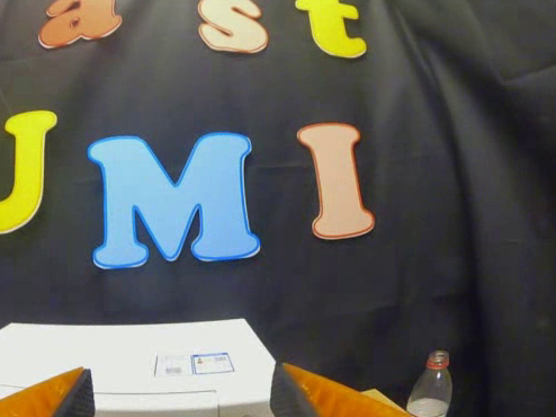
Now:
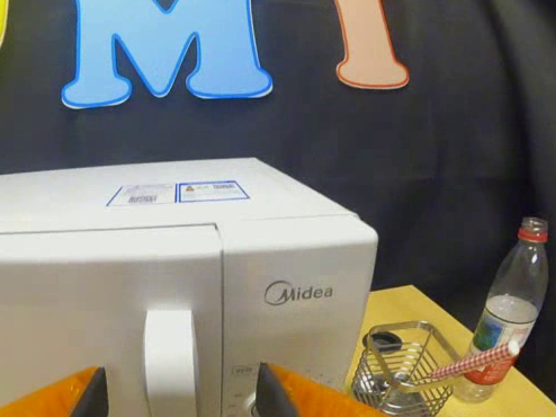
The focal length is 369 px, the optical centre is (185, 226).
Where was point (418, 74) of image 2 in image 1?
[382, 218]
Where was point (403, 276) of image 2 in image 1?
[370, 382]
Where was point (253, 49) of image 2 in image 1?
[245, 215]
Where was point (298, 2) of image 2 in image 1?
[283, 165]
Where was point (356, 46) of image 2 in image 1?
[329, 201]
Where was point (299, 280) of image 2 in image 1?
[259, 414]
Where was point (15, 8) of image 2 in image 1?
[49, 166]
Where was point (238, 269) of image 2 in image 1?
[227, 413]
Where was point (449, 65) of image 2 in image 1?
[410, 203]
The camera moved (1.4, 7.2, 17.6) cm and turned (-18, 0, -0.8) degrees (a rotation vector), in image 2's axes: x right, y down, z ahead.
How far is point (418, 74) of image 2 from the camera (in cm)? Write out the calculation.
Match in image 1: (382, 218)
Lens distortion: too large to triangulate
Depth by eye ≈ 51.7 cm
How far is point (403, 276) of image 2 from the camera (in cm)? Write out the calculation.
Match in image 1: (370, 382)
Lens distortion: too large to triangulate
Depth by eye ≈ 58.9 cm
